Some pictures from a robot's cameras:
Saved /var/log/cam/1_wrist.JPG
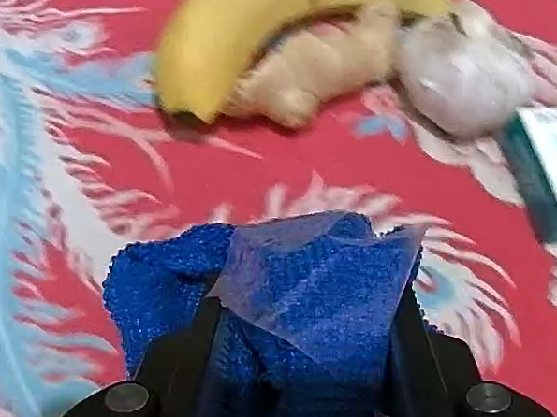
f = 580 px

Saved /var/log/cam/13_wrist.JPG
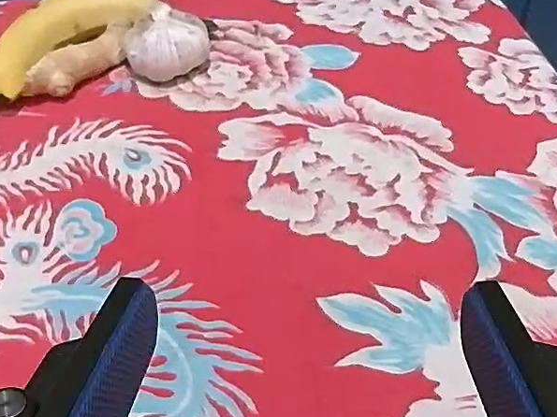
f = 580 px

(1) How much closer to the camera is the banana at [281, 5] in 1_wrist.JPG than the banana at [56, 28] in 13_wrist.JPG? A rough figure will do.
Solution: 0.13 metres.
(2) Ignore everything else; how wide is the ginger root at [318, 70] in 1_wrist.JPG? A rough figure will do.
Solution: 0.03 metres.
